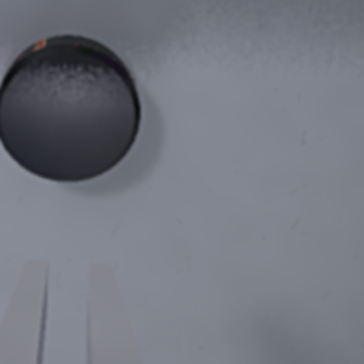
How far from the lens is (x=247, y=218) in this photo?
374 millimetres

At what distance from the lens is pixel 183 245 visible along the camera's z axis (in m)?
0.376

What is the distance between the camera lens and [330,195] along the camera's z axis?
1.236 ft

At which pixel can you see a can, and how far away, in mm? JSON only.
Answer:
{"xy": [66, 108], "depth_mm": 277}

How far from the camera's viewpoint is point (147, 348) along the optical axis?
41.3cm
